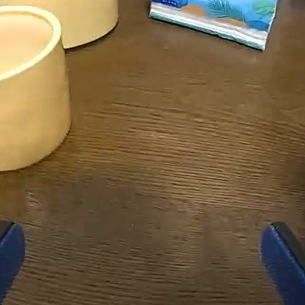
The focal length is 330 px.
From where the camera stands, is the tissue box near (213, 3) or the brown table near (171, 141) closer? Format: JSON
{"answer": "brown table"}
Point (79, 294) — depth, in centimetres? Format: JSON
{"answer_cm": 15.9}
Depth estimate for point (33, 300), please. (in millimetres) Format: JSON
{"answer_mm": 153}
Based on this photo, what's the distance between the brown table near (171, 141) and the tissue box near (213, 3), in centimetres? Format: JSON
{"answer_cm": 16.3}
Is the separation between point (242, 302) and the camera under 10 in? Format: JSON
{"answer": true}
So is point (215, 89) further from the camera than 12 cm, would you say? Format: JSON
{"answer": true}
